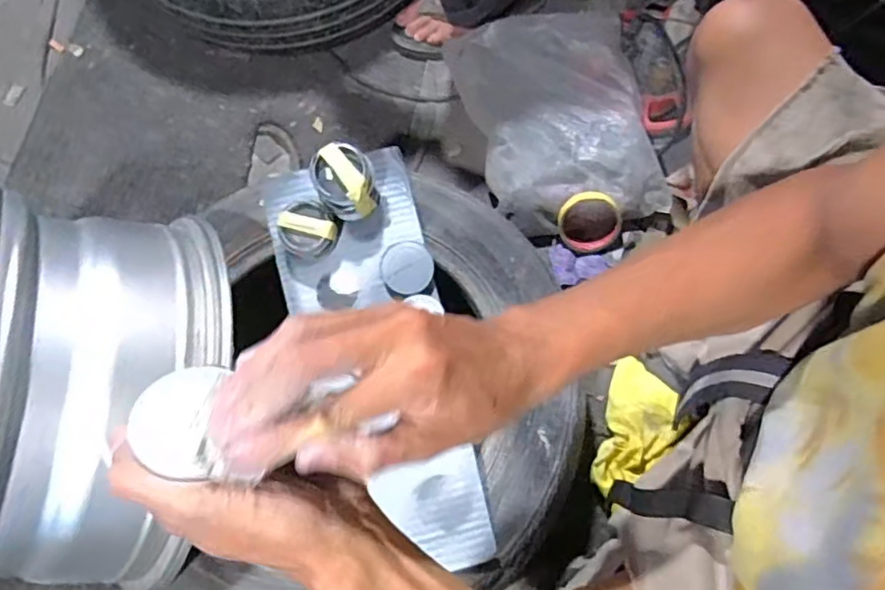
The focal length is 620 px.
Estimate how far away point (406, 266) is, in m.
0.72
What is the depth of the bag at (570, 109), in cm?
86.4
